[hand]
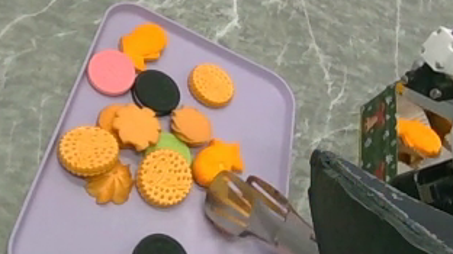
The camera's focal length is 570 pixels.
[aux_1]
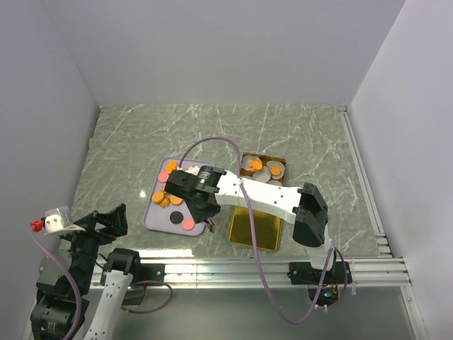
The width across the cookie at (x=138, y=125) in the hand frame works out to 3.9 centimetres.
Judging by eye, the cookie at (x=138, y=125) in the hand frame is 48.4 centimetres from the camera.
